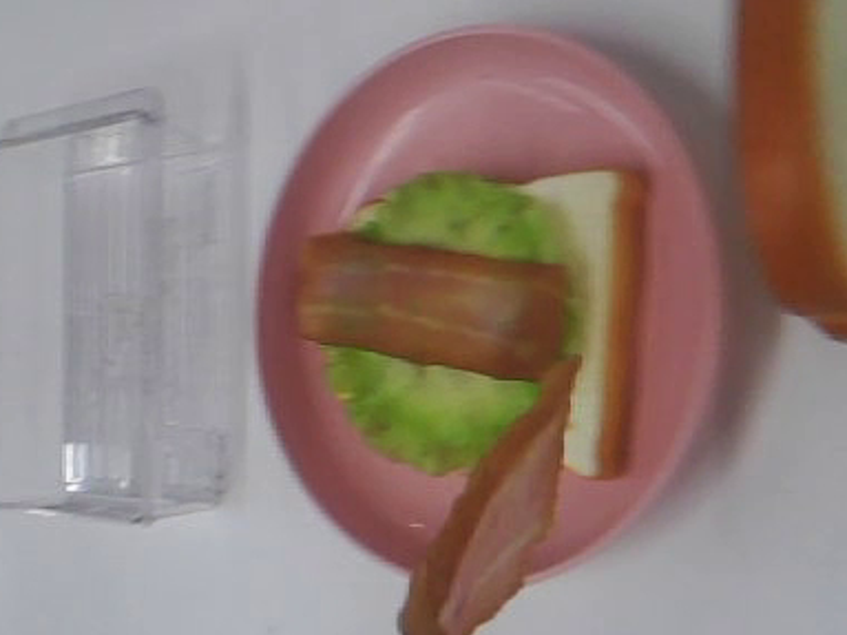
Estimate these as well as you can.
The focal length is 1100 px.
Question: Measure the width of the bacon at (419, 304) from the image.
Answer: ~1.7 inches.

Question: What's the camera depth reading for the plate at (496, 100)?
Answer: ~16.8 inches.

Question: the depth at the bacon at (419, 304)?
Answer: ~16.2 inches.

